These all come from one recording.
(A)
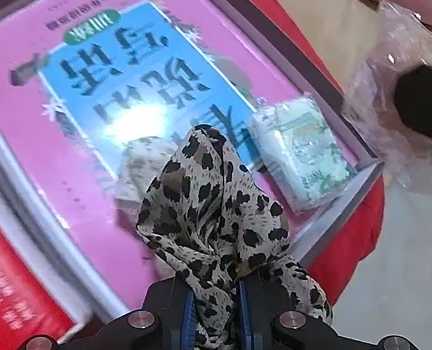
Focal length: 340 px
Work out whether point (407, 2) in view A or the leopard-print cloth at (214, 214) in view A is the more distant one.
point (407, 2) in view A

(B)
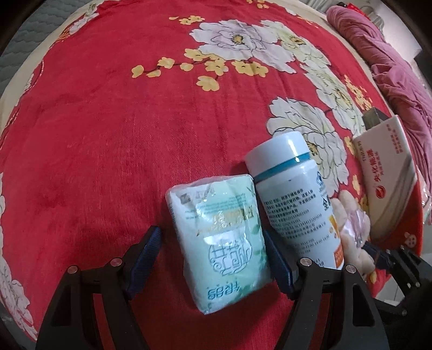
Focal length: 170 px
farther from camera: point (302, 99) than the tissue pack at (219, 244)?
yes

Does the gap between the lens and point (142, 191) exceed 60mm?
yes

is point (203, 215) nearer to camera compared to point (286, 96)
yes

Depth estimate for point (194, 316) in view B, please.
90mm

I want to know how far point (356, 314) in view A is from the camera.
765mm

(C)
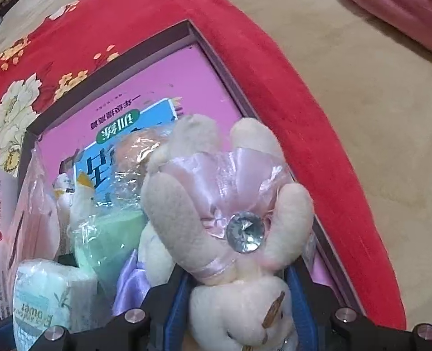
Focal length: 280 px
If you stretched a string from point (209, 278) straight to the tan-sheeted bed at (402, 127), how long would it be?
177mm

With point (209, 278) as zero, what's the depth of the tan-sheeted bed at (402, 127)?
75mm

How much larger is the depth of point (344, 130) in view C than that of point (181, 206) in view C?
86mm

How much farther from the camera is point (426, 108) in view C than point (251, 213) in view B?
81mm

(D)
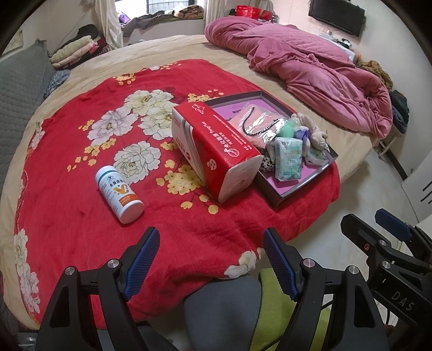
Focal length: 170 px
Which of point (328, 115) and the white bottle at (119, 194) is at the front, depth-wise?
the white bottle at (119, 194)

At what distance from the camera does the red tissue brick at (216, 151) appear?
229mm

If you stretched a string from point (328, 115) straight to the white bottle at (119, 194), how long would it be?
654mm

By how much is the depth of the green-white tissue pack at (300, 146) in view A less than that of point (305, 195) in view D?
71mm

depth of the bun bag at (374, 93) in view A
91mm

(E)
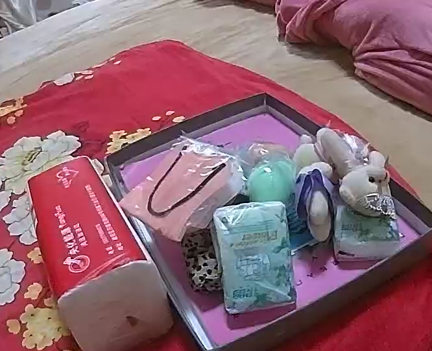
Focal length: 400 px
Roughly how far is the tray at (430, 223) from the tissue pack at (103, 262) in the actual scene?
270mm

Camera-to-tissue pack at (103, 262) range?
260mm

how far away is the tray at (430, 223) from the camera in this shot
311mm

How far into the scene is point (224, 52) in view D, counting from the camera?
811mm

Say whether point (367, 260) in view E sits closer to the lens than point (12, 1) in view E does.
yes

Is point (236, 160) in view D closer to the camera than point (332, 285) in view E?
yes

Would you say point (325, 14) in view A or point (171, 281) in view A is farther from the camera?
point (325, 14) in view A

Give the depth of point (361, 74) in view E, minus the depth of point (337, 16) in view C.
361mm

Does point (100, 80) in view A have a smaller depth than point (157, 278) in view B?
no

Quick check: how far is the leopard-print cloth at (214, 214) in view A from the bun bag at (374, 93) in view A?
61mm

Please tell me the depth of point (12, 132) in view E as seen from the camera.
677mm

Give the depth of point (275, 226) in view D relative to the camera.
261mm

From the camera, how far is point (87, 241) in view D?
215mm

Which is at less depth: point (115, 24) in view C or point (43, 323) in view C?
point (43, 323) in view C

